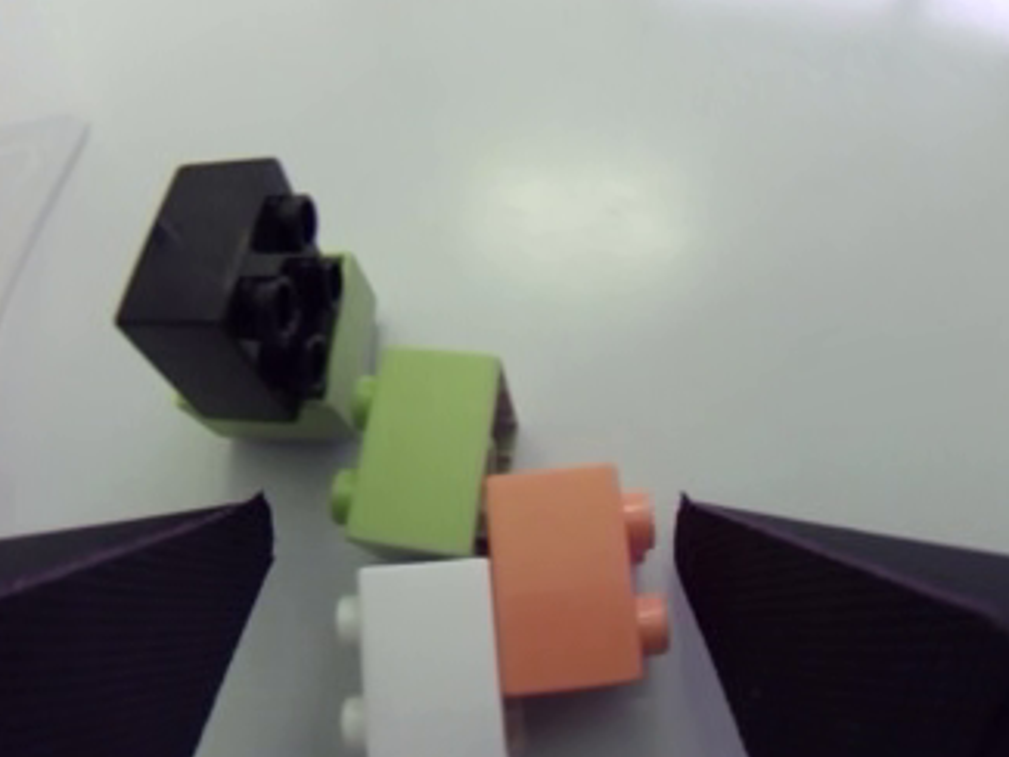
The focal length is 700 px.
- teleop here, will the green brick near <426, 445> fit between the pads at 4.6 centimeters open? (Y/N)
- Y.
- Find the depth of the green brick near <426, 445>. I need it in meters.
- Roughly 0.10 meters from the viewpoint.
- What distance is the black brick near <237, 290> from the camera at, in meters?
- I'd say 0.09 meters.
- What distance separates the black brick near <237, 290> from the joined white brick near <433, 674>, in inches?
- I get 2 inches.
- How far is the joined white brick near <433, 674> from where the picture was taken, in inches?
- It's about 3 inches away.
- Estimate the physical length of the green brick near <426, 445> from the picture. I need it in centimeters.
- About 3 centimeters.
